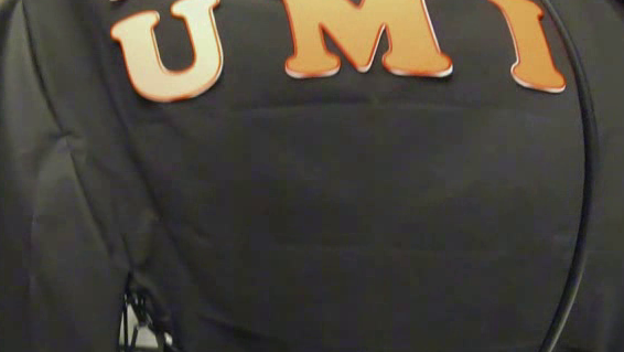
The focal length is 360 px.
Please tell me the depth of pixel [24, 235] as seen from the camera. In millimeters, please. Looks like 744mm.
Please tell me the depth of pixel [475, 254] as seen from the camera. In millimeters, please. Looks like 756mm.
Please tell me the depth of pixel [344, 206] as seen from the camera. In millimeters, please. Looks like 800mm.
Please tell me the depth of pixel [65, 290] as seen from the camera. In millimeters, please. Looks like 774mm.
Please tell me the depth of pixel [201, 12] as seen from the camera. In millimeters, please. Looks like 781mm.
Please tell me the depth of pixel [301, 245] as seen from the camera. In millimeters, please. Looks like 833mm.
